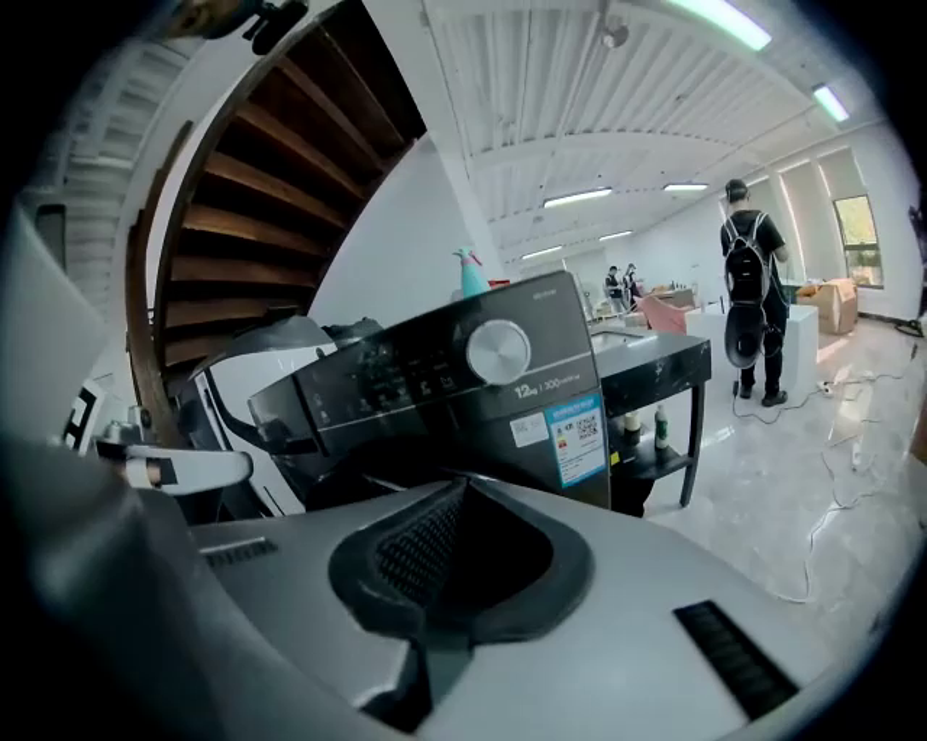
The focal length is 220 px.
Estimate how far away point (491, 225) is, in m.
3.70
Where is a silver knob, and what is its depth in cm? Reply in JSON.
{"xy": [498, 350], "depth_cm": 21.4}
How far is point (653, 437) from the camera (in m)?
0.87
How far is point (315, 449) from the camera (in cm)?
29.4
